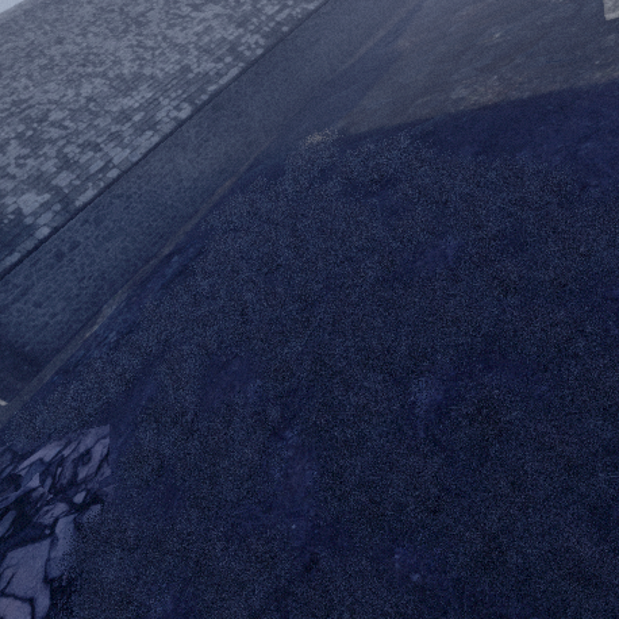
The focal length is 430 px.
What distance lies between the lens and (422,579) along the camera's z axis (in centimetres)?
483

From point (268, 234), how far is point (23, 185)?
9.11 m

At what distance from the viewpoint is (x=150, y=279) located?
15.0 metres

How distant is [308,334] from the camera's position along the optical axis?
788cm

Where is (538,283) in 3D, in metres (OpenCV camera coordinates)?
(3.33, -0.39, 6.11)

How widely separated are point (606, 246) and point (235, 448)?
644 cm

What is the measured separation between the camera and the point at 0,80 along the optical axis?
16.3 meters

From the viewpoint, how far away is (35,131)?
51.0 ft

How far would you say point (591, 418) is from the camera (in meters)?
4.61

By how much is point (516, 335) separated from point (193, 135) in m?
15.2

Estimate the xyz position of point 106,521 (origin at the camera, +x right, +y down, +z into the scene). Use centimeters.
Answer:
(-344, 357, 771)

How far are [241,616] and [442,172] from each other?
8651 millimetres

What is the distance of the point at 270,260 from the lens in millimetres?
10693

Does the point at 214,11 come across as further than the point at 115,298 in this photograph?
Yes

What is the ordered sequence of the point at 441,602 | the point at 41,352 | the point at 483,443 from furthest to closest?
the point at 41,352, the point at 483,443, the point at 441,602

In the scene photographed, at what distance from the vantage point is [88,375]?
1173cm

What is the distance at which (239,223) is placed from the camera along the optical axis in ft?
43.9

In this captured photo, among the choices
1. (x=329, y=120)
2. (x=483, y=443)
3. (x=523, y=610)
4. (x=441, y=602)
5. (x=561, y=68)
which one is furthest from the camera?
(x=329, y=120)

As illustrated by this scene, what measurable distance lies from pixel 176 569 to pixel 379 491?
3194 millimetres

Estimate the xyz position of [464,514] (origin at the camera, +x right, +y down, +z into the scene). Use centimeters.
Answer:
(168, 219, 471)

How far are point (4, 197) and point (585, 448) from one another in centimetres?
1702

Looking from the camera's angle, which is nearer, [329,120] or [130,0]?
[329,120]

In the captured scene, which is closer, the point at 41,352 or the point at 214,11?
the point at 41,352
